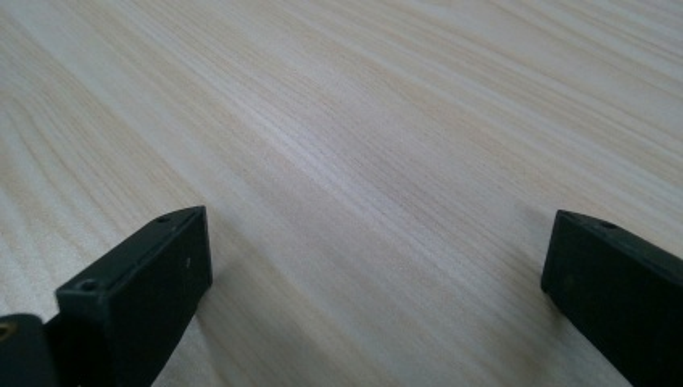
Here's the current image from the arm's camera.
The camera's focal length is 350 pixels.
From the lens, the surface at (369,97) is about 0.13 meters away.
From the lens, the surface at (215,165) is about 0.11 meters away.
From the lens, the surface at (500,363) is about 0.09 meters away.
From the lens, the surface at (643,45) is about 0.14 meters away.
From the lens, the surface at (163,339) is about 0.06 meters away.
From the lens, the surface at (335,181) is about 0.11 meters away.
